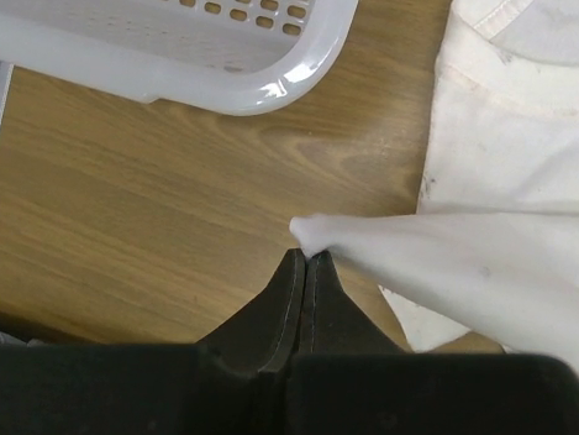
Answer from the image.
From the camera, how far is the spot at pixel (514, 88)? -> Approximately 229 millimeters.
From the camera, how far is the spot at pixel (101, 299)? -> Approximately 318 millimeters.
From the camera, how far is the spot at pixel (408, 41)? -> Approximately 247 millimeters.
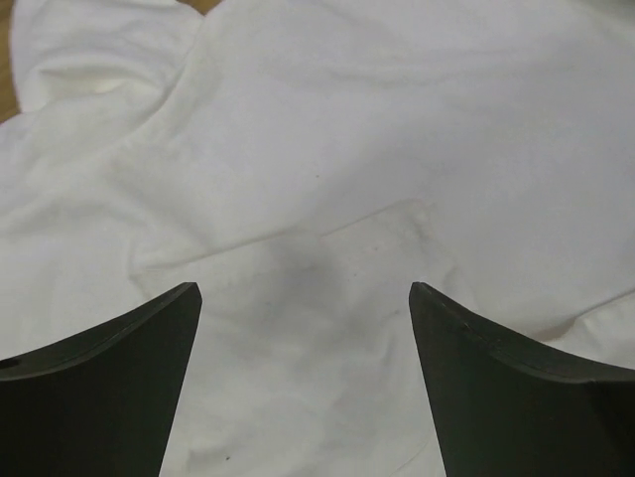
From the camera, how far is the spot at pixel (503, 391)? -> Approximately 75 millimeters.
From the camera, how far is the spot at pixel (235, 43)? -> Approximately 225 millimeters.
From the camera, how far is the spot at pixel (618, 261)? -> Approximately 220 millimeters.
